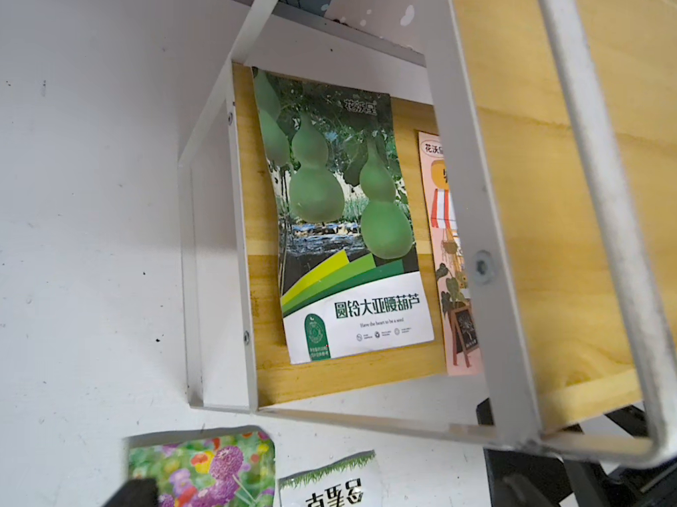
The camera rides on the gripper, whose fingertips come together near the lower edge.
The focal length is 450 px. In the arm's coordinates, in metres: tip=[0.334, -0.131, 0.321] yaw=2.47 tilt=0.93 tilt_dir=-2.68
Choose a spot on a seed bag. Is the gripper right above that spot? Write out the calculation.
Seed bag: at (331, 501)
Where the gripper would land: (127, 434)
Error right in the image ≈ 0.180 m
Error up in the image ≈ -0.056 m
Image right, in the arm's axes = (cos(yaw), sin(yaw)) = (cos(2.47), sin(2.47)) = (-0.783, 0.622)
Image up, in the arm's axes = (-sin(yaw), cos(yaw)) = (-0.622, -0.783)
Move = error right * image right + error up * image up = 0.180 * (-0.783, 0.622) + (-0.056) * (-0.622, -0.783) = (-0.106, 0.156) m
Target = tip + move = (0.334, -0.131) + (-0.106, 0.156) = (0.228, 0.025) m
Distance to move = sqrt((-0.106)^2 + 0.156^2) = 0.189 m
Lined up (within 0.02 m)? 0.189 >= 0.02, so no
